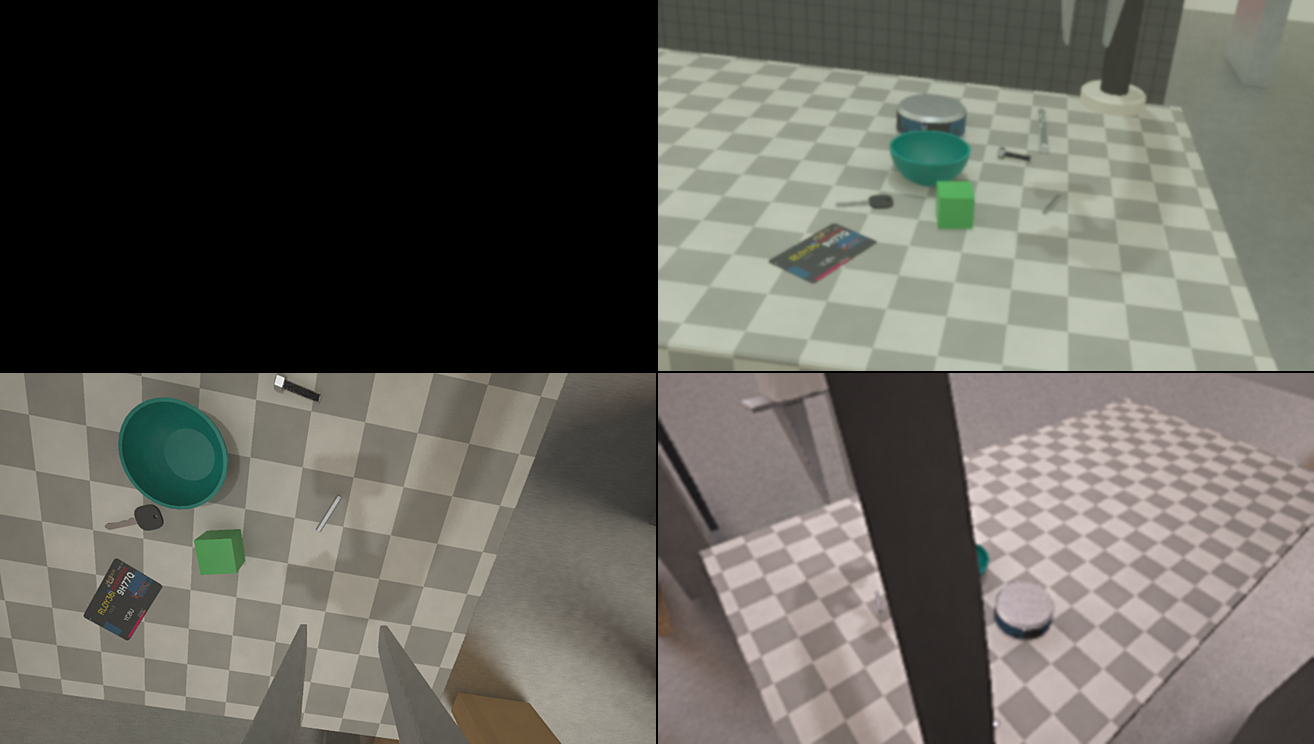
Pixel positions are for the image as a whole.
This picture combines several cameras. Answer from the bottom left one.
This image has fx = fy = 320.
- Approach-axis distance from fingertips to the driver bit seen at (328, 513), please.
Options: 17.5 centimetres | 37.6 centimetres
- 17.5 centimetres
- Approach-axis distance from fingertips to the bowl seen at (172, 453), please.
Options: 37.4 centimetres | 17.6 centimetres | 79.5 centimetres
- 17.6 centimetres
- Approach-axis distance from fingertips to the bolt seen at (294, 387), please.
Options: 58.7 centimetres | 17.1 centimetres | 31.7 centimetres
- 17.1 centimetres
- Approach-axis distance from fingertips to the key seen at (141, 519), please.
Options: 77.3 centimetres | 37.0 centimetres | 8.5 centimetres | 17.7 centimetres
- 17.7 centimetres
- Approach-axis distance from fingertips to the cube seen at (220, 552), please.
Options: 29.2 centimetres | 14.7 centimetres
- 14.7 centimetres
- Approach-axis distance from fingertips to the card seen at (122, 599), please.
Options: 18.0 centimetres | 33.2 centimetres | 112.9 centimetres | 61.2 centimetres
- 18.0 centimetres
